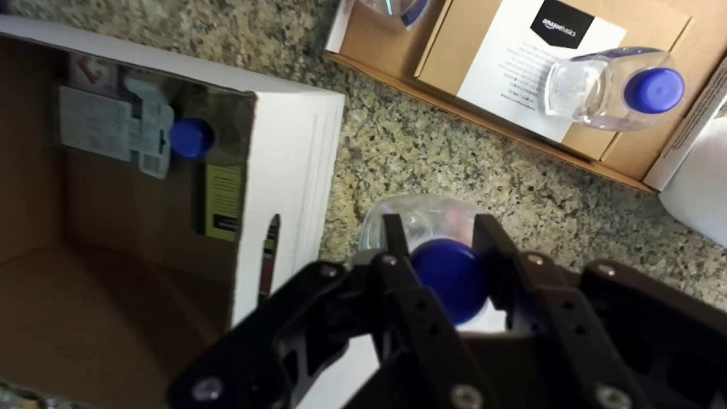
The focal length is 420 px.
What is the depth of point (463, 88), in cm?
46.6
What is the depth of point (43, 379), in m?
0.401
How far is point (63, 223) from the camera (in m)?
0.629
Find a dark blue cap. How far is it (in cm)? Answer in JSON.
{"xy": [445, 263], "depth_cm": 14.7}
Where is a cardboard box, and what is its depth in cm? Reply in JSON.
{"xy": [127, 288], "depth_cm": 56.2}
